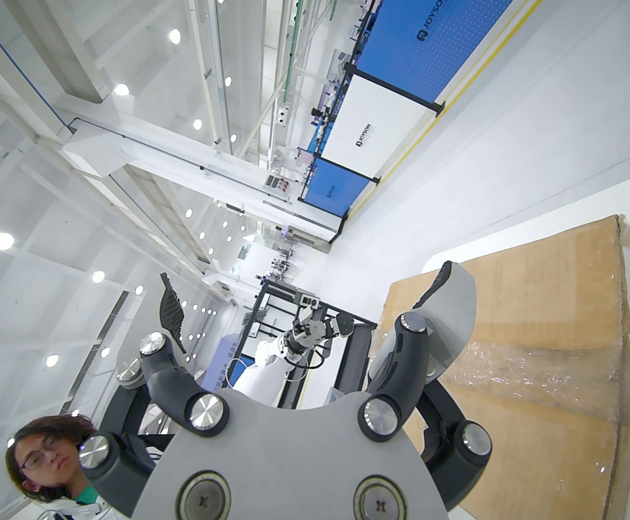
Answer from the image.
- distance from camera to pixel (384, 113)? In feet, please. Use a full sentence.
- From the viewpoint of this photo, pixel (384, 113) is 9.5 ft away.
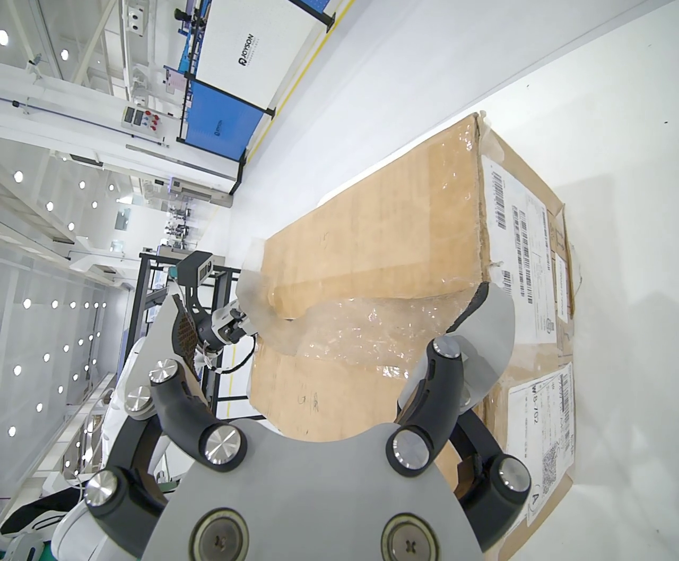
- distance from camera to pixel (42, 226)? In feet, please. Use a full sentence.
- From the viewpoint of this photo, pixel (42, 226) is 12.2 ft away.
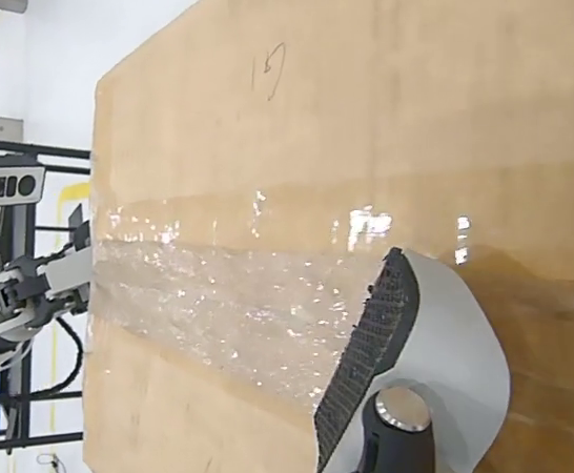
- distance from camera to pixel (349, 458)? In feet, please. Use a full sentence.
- From the viewpoint of this photo, pixel (349, 458) is 0.3 ft away.
